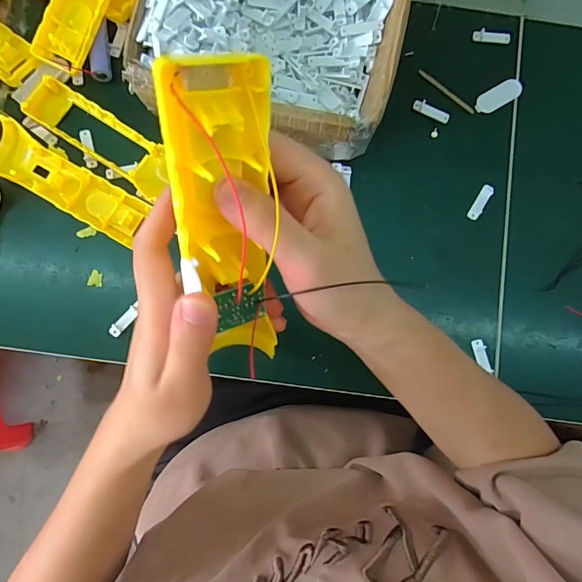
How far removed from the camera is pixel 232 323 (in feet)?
0.680

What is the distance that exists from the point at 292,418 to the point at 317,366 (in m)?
0.078

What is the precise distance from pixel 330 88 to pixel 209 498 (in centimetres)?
36.3

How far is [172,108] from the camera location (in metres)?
0.145

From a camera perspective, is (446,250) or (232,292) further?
(446,250)

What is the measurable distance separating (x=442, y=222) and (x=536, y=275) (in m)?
0.101

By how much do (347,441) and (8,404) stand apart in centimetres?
93.7

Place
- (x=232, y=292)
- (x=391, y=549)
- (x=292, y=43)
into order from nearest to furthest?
(x=232, y=292), (x=391, y=549), (x=292, y=43)

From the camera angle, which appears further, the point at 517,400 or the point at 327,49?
the point at 327,49

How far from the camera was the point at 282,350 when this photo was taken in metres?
0.365

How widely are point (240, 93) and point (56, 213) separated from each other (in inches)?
10.91

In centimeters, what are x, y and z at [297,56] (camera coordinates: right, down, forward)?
(0.6, -20.6, 34.6)

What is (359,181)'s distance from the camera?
1.262ft

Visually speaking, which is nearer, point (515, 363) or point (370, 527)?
point (370, 527)

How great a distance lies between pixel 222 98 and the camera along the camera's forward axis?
5.93 inches

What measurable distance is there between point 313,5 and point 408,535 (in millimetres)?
419

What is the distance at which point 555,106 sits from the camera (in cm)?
38.4

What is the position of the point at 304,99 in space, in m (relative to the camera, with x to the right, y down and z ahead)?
(0.012, -0.164, 0.338)

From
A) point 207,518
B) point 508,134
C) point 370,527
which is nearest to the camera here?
point 370,527

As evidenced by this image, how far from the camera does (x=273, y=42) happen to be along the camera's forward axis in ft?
1.110

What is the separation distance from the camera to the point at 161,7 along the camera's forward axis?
31.3cm

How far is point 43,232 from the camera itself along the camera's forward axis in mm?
357

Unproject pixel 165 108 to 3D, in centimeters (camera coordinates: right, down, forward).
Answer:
(-4.6, -6.6, 14.3)
